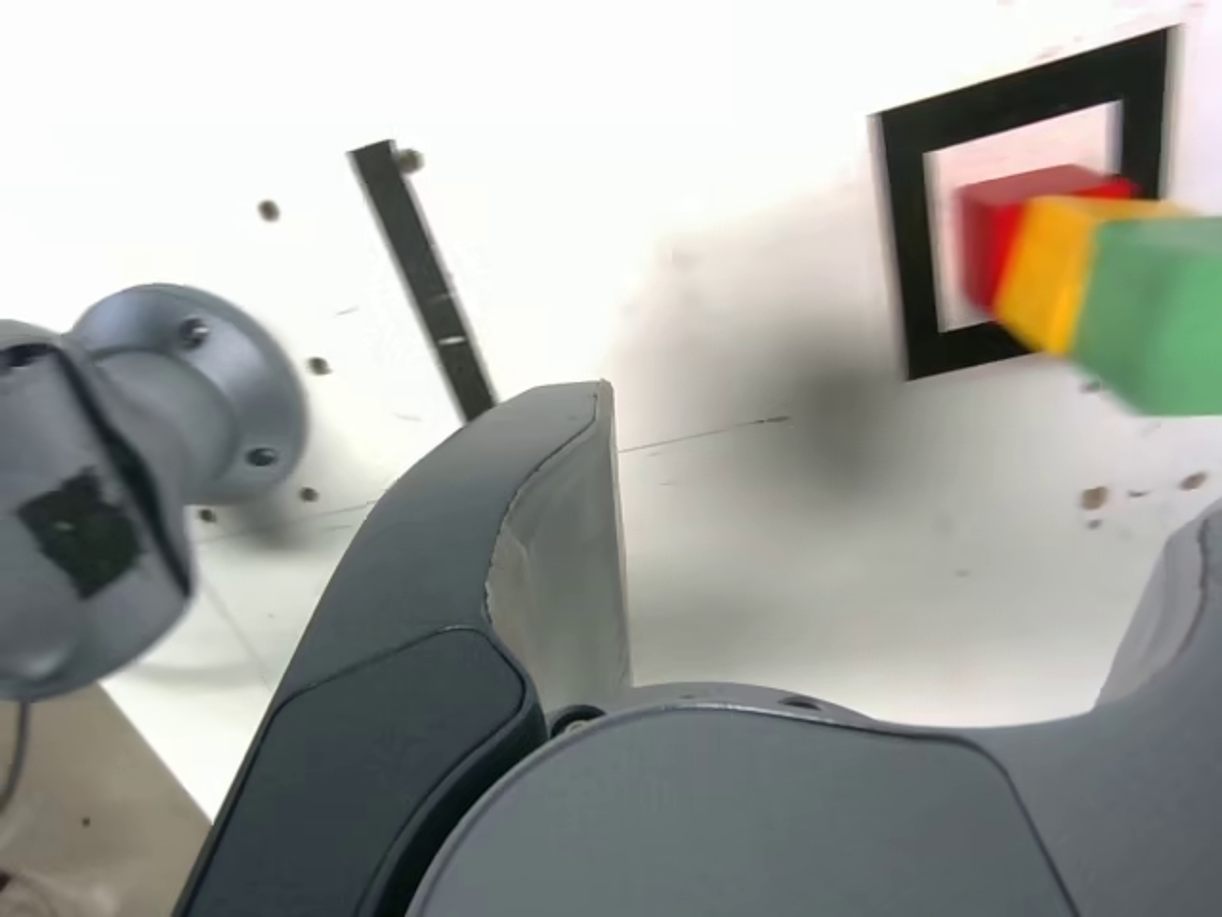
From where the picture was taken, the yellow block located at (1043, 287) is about 22.7 cm away.
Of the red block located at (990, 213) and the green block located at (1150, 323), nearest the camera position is the green block.
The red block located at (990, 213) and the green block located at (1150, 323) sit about 8.1 cm from each other.
